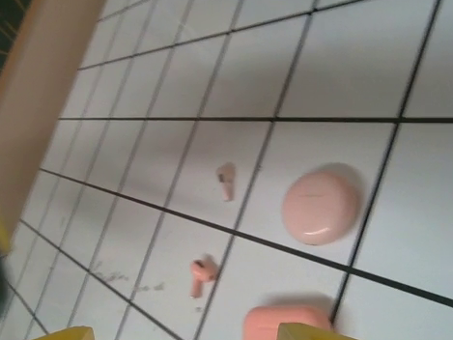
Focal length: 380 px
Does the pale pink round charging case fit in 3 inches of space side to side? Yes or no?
yes
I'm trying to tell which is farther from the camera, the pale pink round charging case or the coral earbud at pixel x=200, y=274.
The farther one is the coral earbud.
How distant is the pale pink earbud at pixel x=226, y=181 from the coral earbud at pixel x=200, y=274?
About 3.2 inches.
